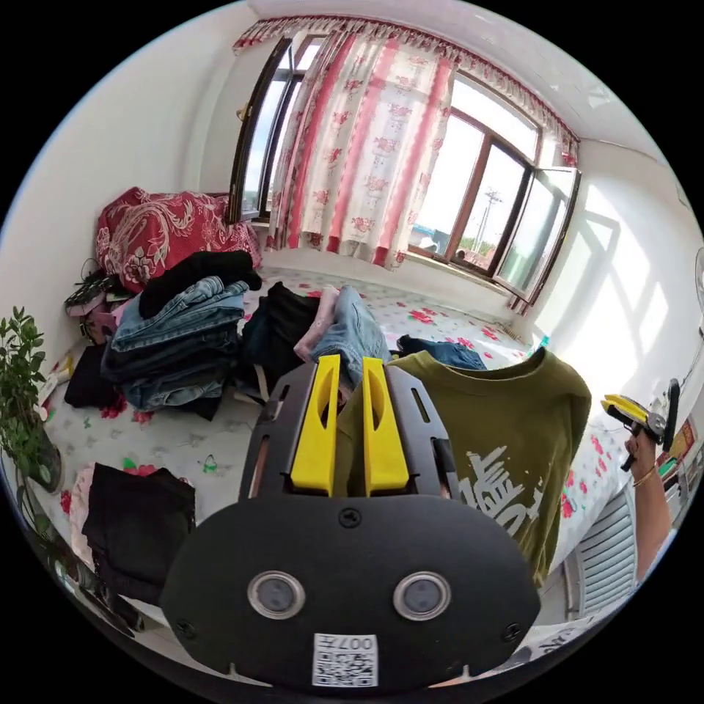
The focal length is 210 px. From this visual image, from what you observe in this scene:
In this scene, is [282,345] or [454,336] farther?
[454,336]

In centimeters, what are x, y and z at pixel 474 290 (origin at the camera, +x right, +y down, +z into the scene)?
(117.4, -65.6, 174.1)

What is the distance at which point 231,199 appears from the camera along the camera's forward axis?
34.42 inches

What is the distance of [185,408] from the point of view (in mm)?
470

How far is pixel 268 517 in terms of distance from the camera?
0.04m

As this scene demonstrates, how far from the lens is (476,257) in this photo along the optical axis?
180.6 centimetres

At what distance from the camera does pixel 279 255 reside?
1.50m

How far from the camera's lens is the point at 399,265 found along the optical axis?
1.54 meters

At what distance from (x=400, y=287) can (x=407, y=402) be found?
70.42 inches

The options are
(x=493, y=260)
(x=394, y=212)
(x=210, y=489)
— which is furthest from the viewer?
(x=493, y=260)

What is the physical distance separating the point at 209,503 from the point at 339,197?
5.744 feet

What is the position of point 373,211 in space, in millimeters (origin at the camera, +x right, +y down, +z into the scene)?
(147, -1083, 1298)

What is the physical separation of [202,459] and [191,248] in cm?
94.3

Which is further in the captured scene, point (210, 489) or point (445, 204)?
point (445, 204)

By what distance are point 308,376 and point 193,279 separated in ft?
1.50

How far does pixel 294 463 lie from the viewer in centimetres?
6.5

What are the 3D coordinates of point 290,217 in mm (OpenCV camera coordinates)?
(-456, -1019, 1252)

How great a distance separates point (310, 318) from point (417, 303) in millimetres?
1397

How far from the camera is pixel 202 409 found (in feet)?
1.54

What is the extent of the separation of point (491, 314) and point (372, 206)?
1.62 metres

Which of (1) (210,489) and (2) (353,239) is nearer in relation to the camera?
(1) (210,489)

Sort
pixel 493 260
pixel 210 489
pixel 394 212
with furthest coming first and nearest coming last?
pixel 493 260 > pixel 394 212 > pixel 210 489

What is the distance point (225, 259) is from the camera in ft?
1.32
